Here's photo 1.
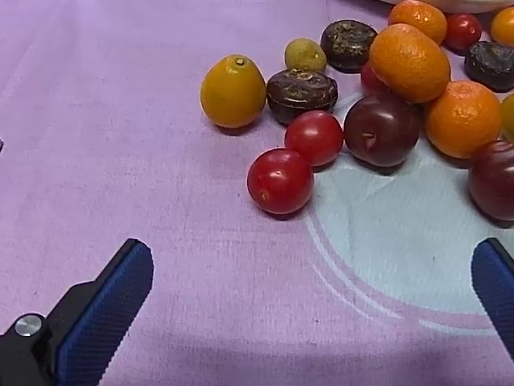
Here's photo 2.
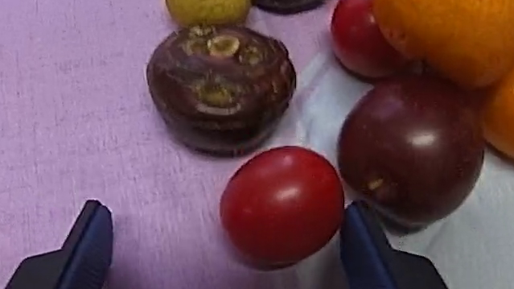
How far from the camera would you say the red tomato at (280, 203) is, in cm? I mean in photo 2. The picture puts the red tomato at (280, 203) at a depth of 11.0 cm.
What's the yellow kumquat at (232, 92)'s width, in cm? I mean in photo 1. The yellow kumquat at (232, 92) is approximately 3.8 cm in width.
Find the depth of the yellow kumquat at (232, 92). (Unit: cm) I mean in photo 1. Looking through the camera, the yellow kumquat at (232, 92) is about 20.5 cm away.
